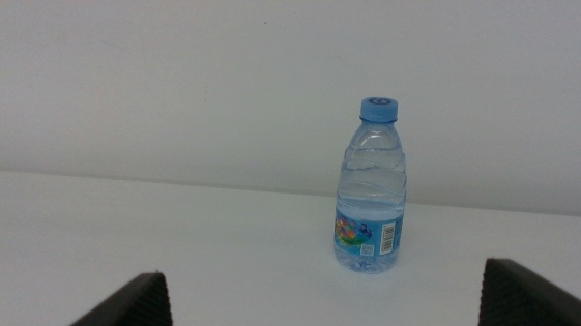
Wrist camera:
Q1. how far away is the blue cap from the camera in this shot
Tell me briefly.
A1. Somewhere near 434 mm.

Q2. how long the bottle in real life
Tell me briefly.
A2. Estimated 173 mm.

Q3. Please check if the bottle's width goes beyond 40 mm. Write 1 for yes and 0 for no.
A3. 1

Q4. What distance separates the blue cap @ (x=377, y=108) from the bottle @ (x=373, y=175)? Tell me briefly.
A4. It comes to 63 mm.

